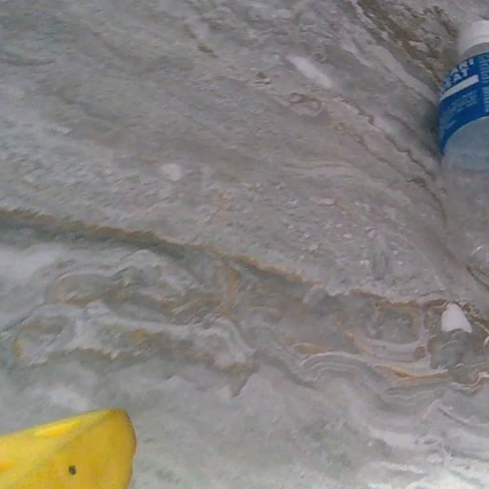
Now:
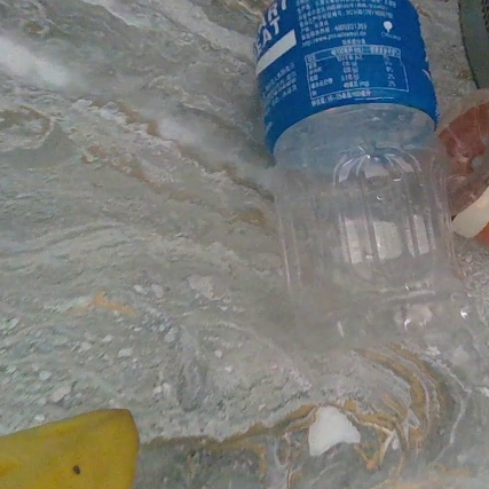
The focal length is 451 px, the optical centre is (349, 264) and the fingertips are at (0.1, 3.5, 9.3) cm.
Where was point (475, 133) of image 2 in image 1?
out of view
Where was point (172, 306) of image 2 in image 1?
[373, 218]
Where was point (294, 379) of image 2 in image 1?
[436, 281]
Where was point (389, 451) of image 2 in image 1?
[488, 345]
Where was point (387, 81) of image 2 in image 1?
out of view
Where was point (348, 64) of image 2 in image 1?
out of view
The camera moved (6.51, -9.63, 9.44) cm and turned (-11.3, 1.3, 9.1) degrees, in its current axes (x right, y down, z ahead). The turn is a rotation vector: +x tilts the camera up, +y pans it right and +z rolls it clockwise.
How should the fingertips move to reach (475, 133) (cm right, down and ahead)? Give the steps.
Same point in image 1: out of view, so can't triangulate
Depth by eye ~ 17.4 cm
Right of the camera = (x - centre x) * depth / focal length = (475 - 349) * 17.4 / 451 = 4.9 cm
Down from the camera = (y - centre y) * depth / focal length = (133 - 264) * 17.4 / 451 = -5.1 cm
From the fingertips = (right, down, depth) - fingertips = (4.9, -5.1, 17.4) - (0.1, 3.5, 9.3) = (4.8, -8.6, 8.1) cm
Between the fingers? no
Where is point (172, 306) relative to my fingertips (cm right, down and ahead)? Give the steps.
Same point in image 1: (373, 218)
Lens distortion: small
Corrected for the turn = (373, 218) rotated by (11.3, -1.3, -9.1) degrees = (348, 123)
Disparity in y = 123 - 306 = -183 px
Pixels from centre = 123 - 264 = -141 px
Depth = (focal length * move down - pixels from centre * move ahead) / disparity = (451 * (-9.63) - (-141) * 9.44) / (-183) = (-4343.13 - (-1331.04)) / (-183) = -3012.09 / (-183) = 16.5 cm
Right of the camera = (x - centre x) * depth / focal length = (172 - 349) * 16.5 / 451 = -6.5 cm
Down from the camera = (y - centre y) * depth / focal length = (306 - 264) * 16.5 / 451 = 1.5 cm
From the fingertips = (right, down, depth) - fingertips = (-6.5, 1.5, 16.5) - (0.1, 3.5, 9.3) = (-6.6, -2.0, 7.2) cm
Between the fingers? no
